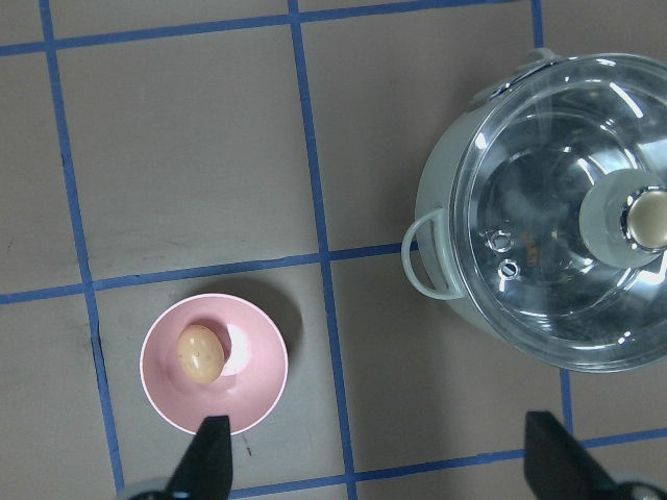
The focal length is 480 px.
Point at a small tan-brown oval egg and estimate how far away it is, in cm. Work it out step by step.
Position in the image: (200, 351)
Edge pixels: (201, 325), (201, 382)
Size in pixels = 382 - 325 = 57 px
Physical size: about 5.5 cm
Depth = focal length * physical size / size in pixels = 480 * 5.5 / 57 = 46.3 cm
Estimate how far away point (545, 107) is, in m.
0.42
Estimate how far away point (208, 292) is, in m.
0.49
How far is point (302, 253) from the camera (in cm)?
49.4
